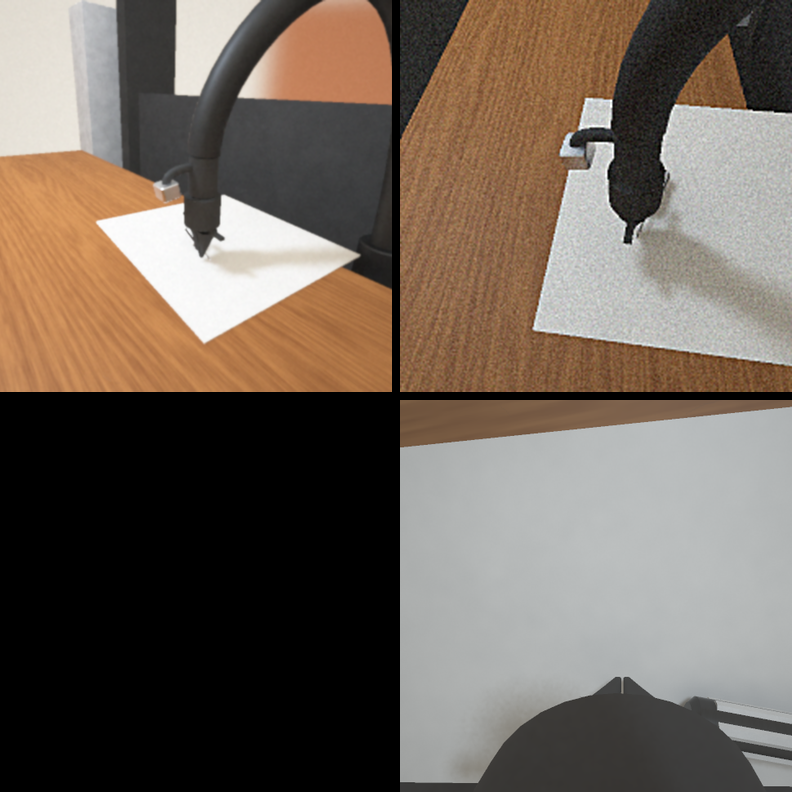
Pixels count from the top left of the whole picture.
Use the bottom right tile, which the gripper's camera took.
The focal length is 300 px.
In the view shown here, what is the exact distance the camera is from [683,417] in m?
0.116

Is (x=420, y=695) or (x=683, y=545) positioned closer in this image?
(x=683, y=545)

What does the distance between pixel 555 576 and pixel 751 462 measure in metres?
0.091

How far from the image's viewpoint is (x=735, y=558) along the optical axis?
0.405ft

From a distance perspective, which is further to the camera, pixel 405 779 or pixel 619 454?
pixel 405 779

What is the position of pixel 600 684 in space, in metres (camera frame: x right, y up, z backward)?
(0.002, -0.042, -0.141)

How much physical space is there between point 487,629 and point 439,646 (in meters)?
0.024

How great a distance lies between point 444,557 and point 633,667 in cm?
9.7

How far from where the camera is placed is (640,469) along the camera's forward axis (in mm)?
119

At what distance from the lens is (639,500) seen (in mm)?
122

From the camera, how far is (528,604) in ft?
0.445

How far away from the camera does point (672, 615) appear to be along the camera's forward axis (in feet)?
0.430

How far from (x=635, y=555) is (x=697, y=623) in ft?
0.134

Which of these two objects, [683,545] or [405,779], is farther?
[405,779]

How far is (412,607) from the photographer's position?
14.1 cm

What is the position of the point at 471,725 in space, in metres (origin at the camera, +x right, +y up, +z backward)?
(-0.061, -0.064, -0.152)

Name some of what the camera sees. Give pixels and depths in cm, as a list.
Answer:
- screwdriver (782, 735): 11.7 cm

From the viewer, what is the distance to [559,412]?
0.120 metres
